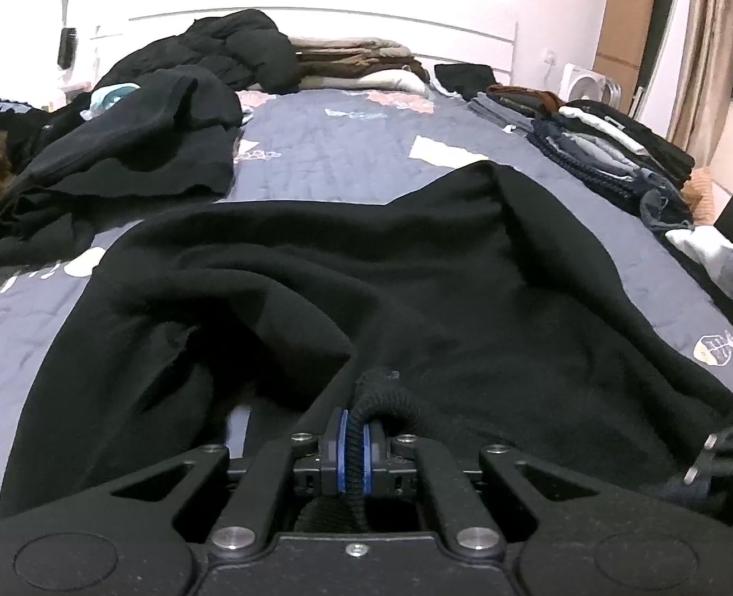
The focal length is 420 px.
**Which is nearest the camera out of the spot at pixel 297,172 and the spot at pixel 113,232?**
spot at pixel 113,232

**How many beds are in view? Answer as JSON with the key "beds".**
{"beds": 1}

**Is the spot at pixel 469,125 nearer to the point the photo was taken from than the grey-blue bed at 357,139? (Y/N)**
N

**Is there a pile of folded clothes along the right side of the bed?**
Yes, folded clothes are piled along the right side of the bed.

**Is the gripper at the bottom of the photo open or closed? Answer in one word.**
Closed

